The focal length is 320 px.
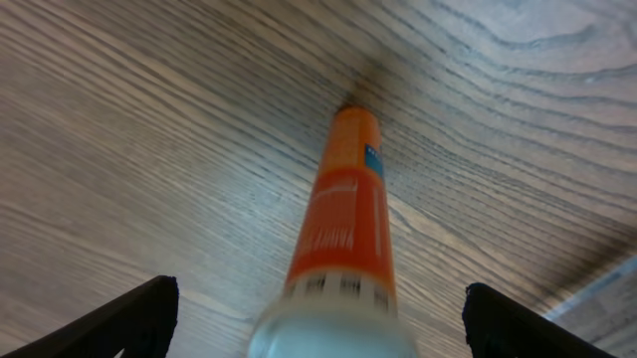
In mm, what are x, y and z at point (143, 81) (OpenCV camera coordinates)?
(-100, -56, 182)

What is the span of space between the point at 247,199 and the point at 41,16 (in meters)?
0.149

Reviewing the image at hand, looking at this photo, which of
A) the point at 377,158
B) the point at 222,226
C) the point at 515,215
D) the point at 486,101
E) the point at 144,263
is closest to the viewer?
the point at 377,158

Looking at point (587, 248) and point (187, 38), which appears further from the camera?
point (587, 248)

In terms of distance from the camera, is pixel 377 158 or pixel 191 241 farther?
pixel 191 241

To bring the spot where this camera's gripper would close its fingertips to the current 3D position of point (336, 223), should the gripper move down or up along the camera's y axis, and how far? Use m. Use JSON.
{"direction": "up", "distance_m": 0.022}

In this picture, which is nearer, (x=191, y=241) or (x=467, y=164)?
(x=467, y=164)

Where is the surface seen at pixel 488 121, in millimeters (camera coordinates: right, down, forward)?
(88, -30, 168)

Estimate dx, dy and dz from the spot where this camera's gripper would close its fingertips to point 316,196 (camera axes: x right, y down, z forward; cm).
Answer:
(0.0, -2.8, 1.0)

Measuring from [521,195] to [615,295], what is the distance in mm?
85

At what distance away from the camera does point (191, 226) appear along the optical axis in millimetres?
229

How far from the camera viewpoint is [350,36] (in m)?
0.157

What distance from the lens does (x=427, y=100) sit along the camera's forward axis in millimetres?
167

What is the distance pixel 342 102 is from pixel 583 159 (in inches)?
5.20

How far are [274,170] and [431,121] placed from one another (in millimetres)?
95

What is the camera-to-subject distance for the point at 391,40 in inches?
6.14

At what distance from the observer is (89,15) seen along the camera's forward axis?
169 mm

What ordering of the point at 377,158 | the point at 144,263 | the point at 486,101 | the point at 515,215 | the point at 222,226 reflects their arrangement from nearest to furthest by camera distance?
the point at 377,158
the point at 486,101
the point at 515,215
the point at 222,226
the point at 144,263

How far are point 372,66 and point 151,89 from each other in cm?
12.5

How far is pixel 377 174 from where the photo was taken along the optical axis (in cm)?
11.9

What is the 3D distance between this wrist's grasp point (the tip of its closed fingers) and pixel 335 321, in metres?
0.037

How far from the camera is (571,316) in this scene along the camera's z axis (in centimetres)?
20.6

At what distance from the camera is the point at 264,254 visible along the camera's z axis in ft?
0.764

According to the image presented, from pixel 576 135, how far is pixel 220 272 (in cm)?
24.4

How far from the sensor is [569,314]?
208 millimetres

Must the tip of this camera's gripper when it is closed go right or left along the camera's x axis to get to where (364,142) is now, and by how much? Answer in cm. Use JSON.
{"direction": "right", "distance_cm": 1.9}

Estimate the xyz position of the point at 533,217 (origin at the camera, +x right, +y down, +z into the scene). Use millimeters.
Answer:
(127, 22, 191)
